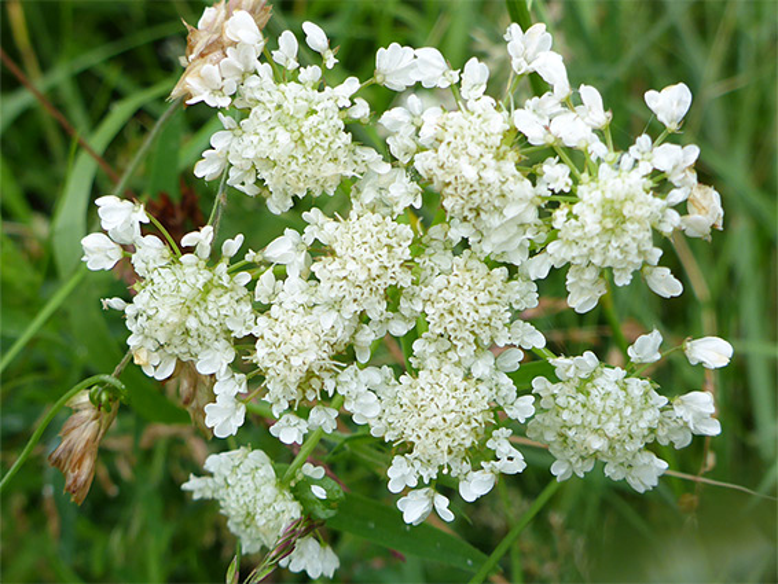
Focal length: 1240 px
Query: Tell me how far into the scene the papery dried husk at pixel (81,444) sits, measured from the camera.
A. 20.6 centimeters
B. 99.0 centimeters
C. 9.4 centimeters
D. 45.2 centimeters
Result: C
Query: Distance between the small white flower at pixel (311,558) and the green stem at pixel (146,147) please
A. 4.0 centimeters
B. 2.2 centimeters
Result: A
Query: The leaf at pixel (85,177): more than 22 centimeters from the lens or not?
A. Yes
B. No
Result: B
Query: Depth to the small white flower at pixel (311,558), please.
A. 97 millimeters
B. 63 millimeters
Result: A
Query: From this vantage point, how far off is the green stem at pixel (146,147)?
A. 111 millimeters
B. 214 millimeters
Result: A
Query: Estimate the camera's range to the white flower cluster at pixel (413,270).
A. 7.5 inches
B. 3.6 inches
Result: B
